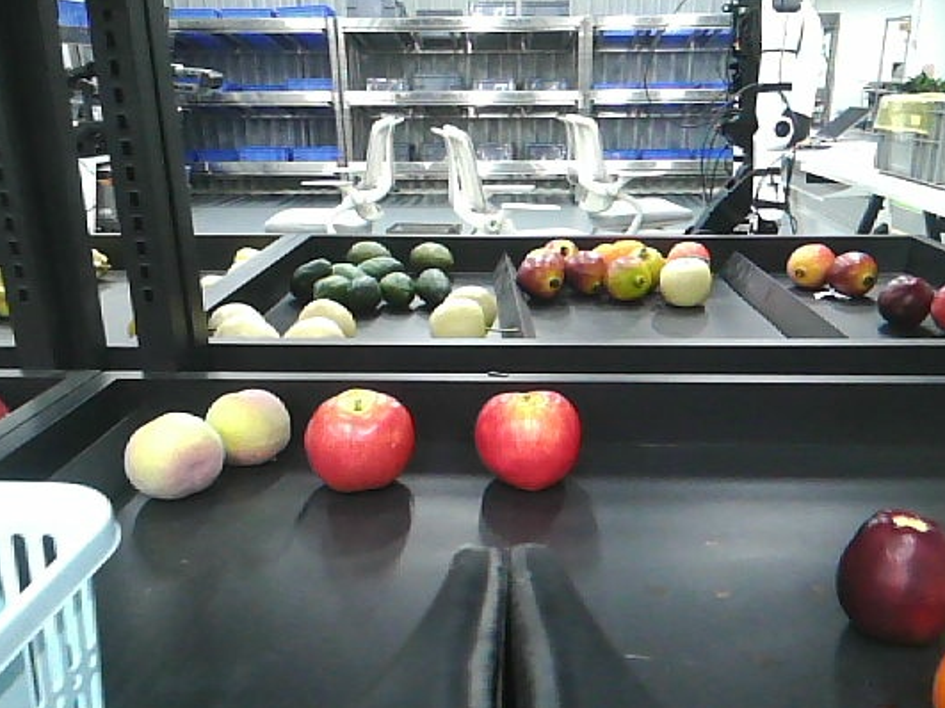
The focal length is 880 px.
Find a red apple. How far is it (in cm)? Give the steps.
Pixel: (358, 433)
Edges: (305, 440), (413, 440)
Apparent size = 413 - 305 = 108 px
True size ≈ 9.7 cm
Distance = focal length × true size / apparent size = 880 × 9.7 / 108 = 79.0 cm
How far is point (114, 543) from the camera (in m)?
0.45
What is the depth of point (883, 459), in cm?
87.6
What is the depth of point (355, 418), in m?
0.78
